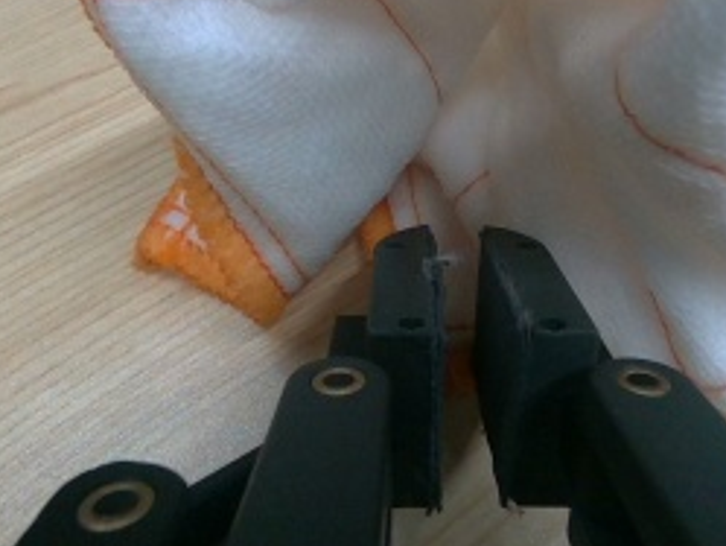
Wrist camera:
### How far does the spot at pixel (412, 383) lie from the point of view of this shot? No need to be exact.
about 8 cm

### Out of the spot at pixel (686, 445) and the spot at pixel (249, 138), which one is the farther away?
the spot at pixel (249, 138)

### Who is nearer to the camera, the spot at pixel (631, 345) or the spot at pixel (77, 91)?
the spot at pixel (631, 345)

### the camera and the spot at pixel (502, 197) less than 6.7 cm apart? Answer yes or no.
no

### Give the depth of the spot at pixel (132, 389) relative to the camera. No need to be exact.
about 11 cm

